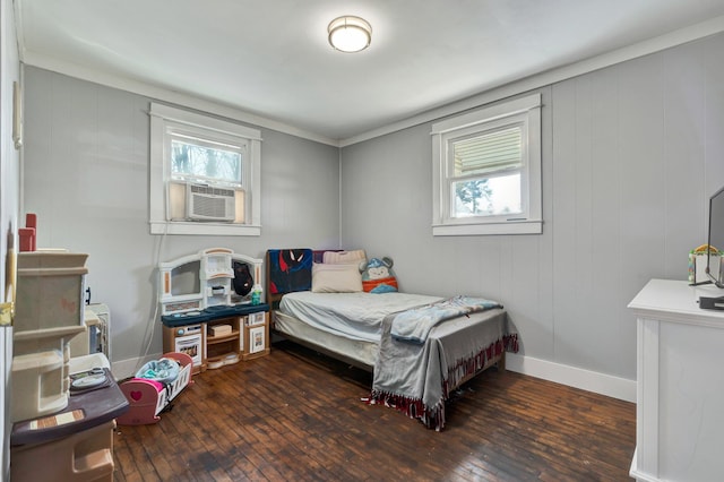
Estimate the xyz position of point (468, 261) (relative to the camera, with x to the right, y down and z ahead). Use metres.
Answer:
(1.07, 0.21, 3.34)

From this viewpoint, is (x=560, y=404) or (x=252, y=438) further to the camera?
(x=560, y=404)

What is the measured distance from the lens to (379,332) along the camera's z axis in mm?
2605

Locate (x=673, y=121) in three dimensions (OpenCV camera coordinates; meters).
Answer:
(2.14, -0.82, 2.31)

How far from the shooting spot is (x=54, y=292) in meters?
1.29

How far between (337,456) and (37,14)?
10.6 ft

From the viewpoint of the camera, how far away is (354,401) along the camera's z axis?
2.50 m

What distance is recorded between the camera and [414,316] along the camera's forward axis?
2.43 meters

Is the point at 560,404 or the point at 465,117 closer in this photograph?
the point at 560,404

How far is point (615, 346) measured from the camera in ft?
8.30

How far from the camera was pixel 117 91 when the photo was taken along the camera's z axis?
293 centimetres

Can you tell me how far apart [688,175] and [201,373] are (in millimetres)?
4052

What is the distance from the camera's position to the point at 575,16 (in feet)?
6.89

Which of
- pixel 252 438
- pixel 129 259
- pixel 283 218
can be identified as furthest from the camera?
pixel 283 218

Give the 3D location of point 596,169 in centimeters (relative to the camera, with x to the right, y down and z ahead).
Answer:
(183, -56, 262)

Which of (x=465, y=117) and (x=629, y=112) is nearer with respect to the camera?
(x=629, y=112)

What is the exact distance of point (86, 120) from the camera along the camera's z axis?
279 cm

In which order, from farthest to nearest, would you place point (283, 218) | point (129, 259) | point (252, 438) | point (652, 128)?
point (283, 218)
point (129, 259)
point (652, 128)
point (252, 438)

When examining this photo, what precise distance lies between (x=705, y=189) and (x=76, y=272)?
3.51 m

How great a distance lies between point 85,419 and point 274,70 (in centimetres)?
261

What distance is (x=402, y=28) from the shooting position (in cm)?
223

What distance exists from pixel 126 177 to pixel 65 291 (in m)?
2.06

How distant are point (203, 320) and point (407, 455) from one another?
2121mm
